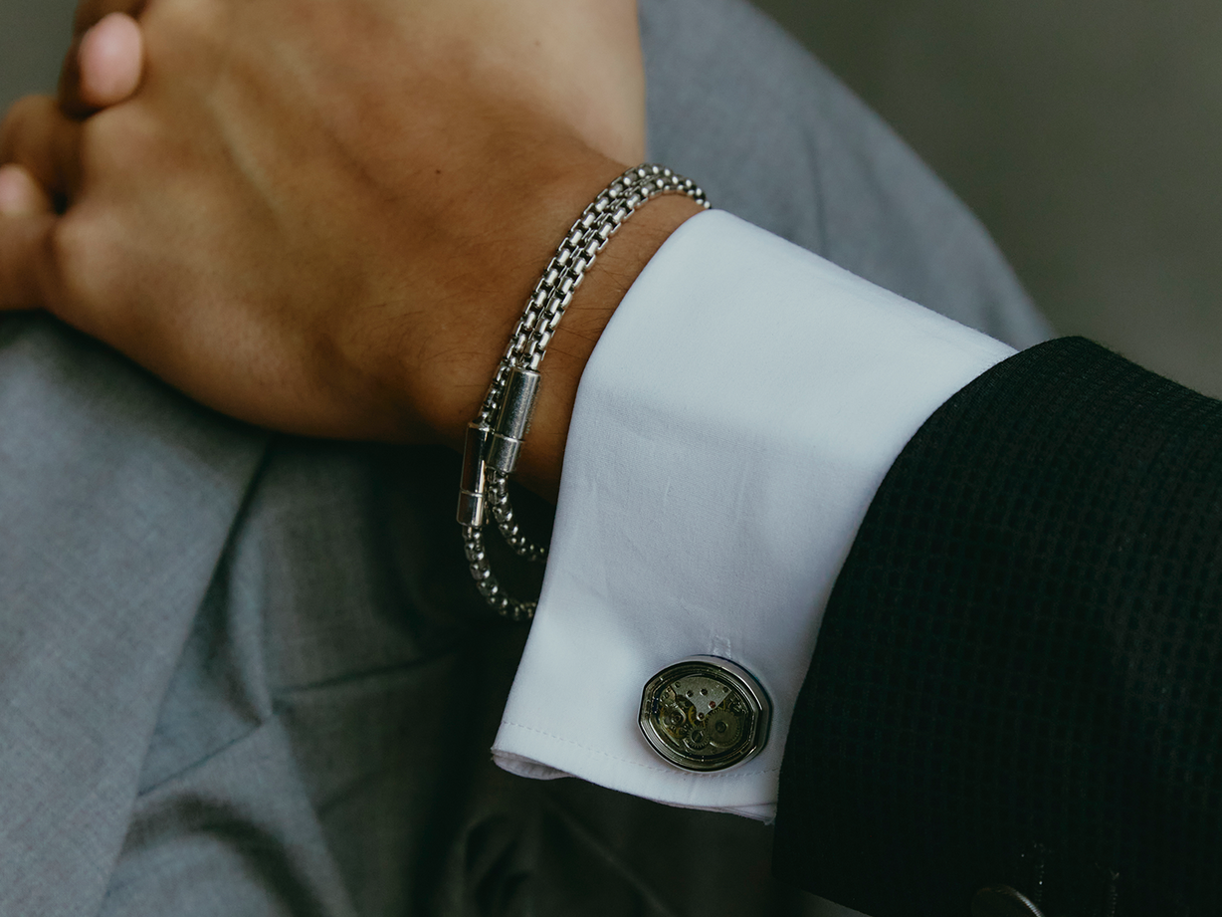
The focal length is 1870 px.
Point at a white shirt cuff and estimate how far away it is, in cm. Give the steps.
Pixel: (719, 493)
Opposite edges: (581, 774), (827, 264)
Apparent span = sqrt((827 - 581)^2 + (774 - 264)^2) = 566 px
Physical span ≈ 9.2 cm
Depth = focal length * physical span / apparent span = 1870 * 9.2 / 566 = 30.4 cm
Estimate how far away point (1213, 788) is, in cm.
26.7
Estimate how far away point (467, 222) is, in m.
0.346
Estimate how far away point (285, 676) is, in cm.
34.5
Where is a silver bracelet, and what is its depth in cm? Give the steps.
Pixel: (523, 380)
Opposite edges: (472, 575), (632, 169)
Apparent span = sqrt((632 - 472)^2 + (575 - 169)^2) = 436 px
Physical span ≈ 7.6 cm
Depth = focal length * physical span / apparent span = 1870 * 7.6 / 436 = 32.6 cm
